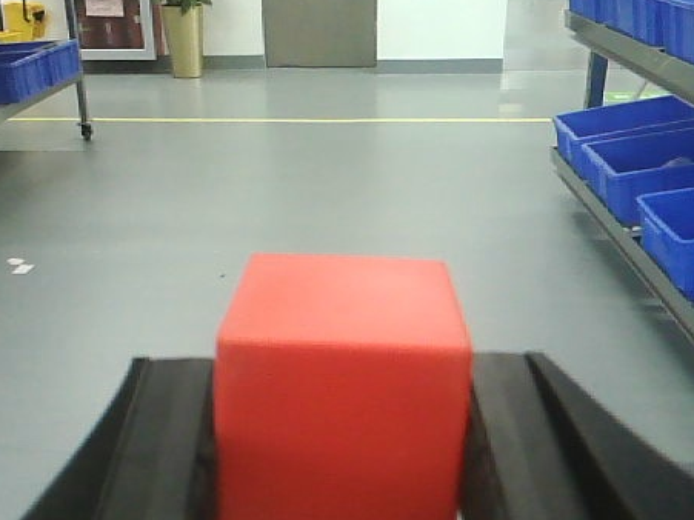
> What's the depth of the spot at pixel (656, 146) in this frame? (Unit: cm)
239.5 cm
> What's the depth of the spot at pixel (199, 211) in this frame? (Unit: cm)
287.2 cm
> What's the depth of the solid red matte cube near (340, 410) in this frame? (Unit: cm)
10.2 cm
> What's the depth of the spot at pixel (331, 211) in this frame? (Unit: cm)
285.1 cm
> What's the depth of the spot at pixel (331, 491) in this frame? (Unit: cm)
10.7 cm
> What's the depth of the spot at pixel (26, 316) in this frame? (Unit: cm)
217.4 cm
